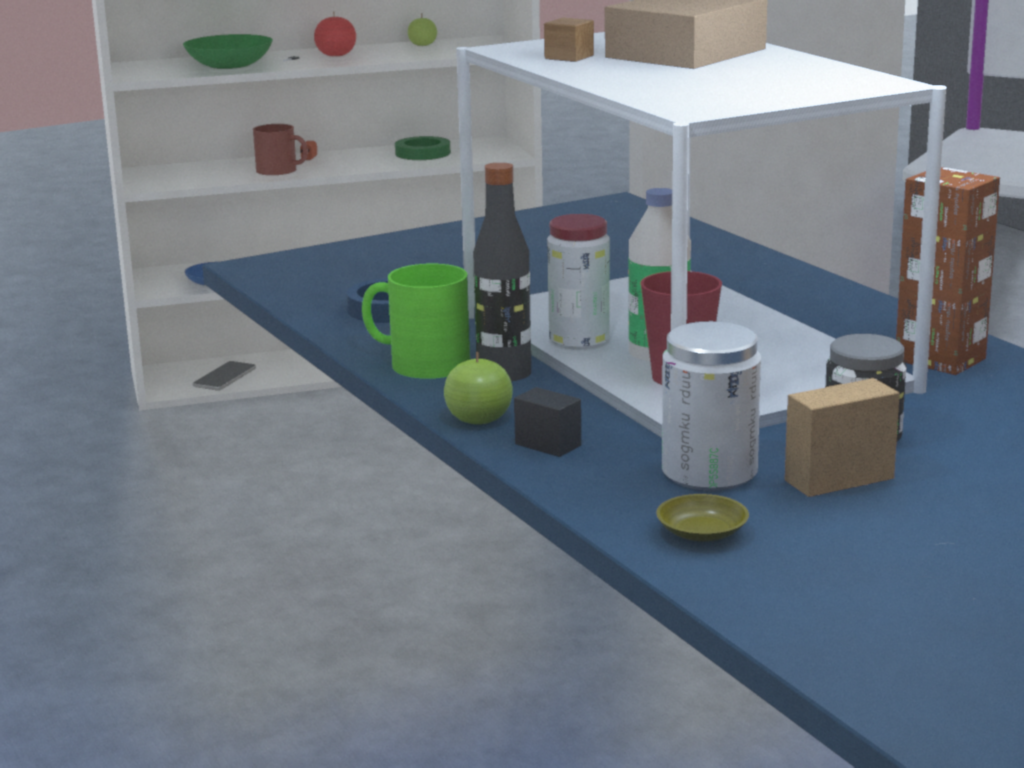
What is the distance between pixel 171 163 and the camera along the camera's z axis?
3599mm

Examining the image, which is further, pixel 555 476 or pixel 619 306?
pixel 619 306

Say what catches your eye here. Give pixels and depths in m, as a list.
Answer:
- box [952,268]: 1.847 m
- bottle [502,279]: 1.853 m

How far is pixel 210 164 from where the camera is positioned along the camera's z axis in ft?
11.763

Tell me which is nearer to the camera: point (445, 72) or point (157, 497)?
point (157, 497)

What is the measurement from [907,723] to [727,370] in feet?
1.393

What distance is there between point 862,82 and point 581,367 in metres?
0.418

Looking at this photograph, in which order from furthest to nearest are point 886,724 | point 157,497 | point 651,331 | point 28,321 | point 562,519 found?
point 28,321, point 157,497, point 651,331, point 562,519, point 886,724

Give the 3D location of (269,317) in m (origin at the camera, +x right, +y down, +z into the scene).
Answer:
(-0.295, -0.081, 2.137)

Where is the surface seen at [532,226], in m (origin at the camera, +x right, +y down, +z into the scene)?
(0.029, -0.220, 2.460)

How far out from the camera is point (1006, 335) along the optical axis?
12.556ft

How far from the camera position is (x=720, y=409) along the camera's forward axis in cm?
158.6

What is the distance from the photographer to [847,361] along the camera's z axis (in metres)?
1.672

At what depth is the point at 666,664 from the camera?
2.548m

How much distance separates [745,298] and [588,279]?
0.891 feet

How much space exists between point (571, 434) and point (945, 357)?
1.476ft

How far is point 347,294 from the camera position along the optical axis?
2.114 meters

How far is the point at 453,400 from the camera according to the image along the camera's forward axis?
1.758 meters
